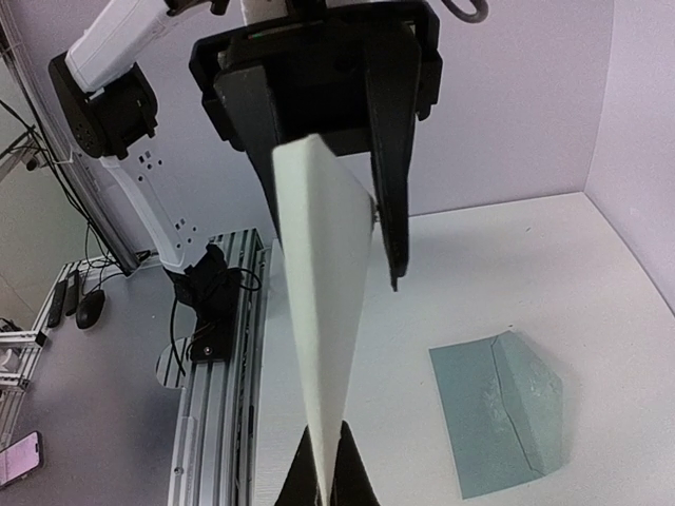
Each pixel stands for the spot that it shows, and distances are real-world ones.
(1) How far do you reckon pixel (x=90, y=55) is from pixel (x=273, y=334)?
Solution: It comes to 47.2cm.
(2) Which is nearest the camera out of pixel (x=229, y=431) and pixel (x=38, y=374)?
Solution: Pixel (x=229, y=431), it seems.
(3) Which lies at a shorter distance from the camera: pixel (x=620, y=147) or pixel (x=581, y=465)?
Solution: Pixel (x=581, y=465), I think.
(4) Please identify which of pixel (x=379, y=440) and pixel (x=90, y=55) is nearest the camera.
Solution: Pixel (x=90, y=55), it seems.
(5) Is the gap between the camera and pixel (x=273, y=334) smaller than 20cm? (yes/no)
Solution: No
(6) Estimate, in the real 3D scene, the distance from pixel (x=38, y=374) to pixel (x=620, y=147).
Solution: About 127.5cm.
